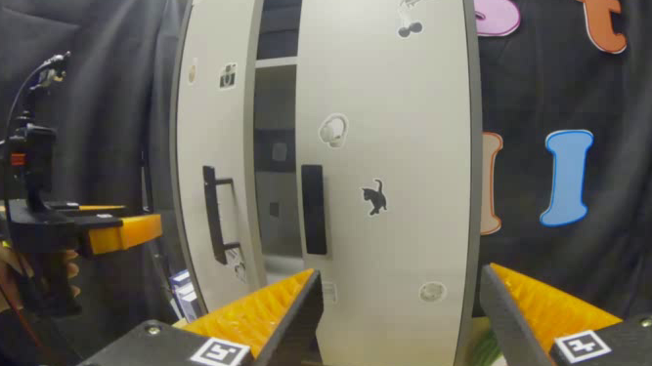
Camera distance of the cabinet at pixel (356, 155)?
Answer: 46 cm
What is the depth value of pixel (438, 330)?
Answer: 48 cm
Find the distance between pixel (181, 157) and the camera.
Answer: 52 cm
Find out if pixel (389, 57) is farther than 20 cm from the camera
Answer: Yes
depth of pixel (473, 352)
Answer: 63 cm
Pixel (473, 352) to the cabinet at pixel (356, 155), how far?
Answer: 65 cm
